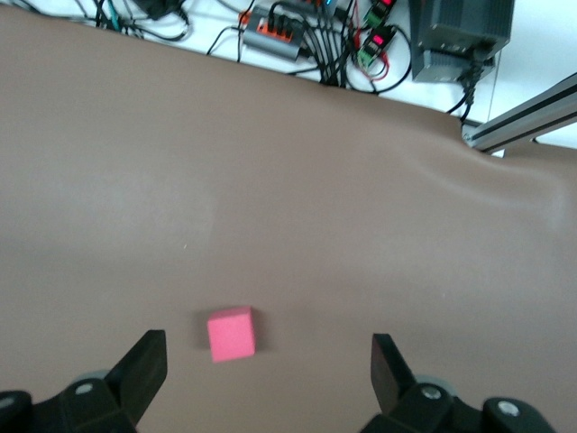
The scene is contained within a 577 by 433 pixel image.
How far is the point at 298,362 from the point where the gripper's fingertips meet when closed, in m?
0.429

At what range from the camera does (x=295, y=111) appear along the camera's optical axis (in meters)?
0.581

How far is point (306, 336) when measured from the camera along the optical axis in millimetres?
563

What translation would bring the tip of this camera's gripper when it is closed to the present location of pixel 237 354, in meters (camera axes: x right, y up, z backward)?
(-0.066, -0.128, -0.331)

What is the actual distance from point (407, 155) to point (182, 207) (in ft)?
1.256

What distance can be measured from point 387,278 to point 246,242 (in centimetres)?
23.9

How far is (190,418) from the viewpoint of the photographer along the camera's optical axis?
54.3 centimetres

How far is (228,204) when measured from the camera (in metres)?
0.566

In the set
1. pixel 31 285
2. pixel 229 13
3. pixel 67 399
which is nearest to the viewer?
pixel 67 399

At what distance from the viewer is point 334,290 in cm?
57.0

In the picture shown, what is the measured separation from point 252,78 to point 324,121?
0.454 ft

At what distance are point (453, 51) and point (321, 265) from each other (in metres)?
0.394

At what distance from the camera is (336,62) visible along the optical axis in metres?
0.585

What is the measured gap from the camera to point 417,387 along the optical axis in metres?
0.111

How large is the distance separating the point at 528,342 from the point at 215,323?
0.523 m

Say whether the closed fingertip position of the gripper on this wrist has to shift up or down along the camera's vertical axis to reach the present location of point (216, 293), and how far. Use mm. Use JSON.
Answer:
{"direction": "down", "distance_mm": 54}

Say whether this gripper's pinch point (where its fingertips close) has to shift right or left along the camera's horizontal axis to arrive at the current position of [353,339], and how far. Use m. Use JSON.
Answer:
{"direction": "right", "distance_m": 0.112}

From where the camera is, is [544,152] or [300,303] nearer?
[300,303]

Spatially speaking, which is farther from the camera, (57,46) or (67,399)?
(57,46)

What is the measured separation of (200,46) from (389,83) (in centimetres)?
32.8

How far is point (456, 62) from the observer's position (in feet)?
1.816

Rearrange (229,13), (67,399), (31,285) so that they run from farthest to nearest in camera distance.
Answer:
(229,13)
(31,285)
(67,399)

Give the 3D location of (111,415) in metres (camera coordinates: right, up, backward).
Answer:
(-0.045, -0.049, -0.087)

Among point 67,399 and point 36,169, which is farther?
point 36,169

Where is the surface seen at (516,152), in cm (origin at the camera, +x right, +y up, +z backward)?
(38.9, 11.8, -59.9)

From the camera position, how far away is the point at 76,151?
55.3 cm

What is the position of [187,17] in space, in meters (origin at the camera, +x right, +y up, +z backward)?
(-0.175, 0.343, -0.586)
